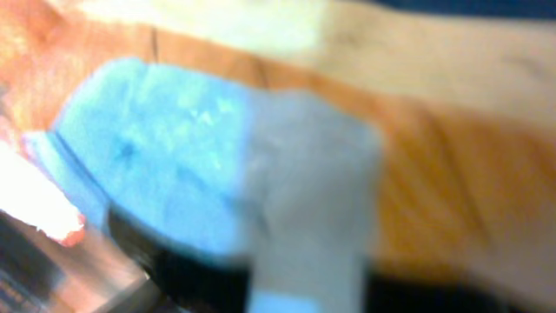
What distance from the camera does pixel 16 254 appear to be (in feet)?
1.337

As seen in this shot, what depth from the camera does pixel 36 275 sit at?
1.384ft

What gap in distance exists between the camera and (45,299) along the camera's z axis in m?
0.429

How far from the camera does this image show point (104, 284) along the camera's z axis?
0.317 m
